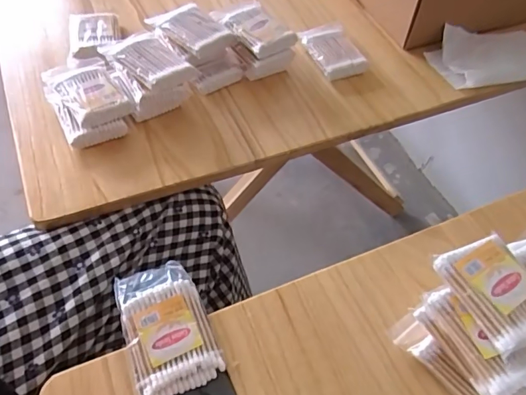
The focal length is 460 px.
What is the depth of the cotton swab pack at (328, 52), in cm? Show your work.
Opposite edges: (315, 27), (352, 76)
Actual size ≈ 7.3 cm
Size in the image = sqrt((352 - 315)^2 + (76 - 27)^2) = 61 px
Distance from the camera = focal length * actual size / size in the image = 460 * 7.3 / 61 = 55.0 cm
